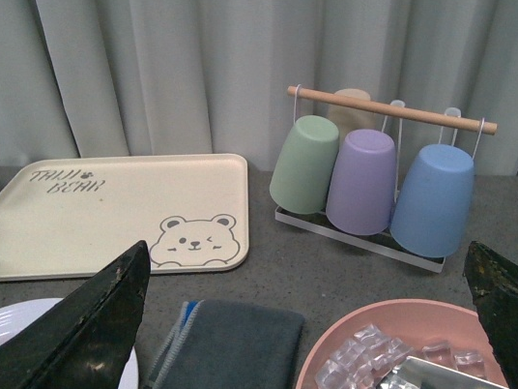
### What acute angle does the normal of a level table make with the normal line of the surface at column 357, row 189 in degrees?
86

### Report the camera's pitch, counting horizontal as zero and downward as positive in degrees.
35

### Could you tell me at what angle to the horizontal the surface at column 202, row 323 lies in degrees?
6

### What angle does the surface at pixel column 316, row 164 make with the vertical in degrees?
3

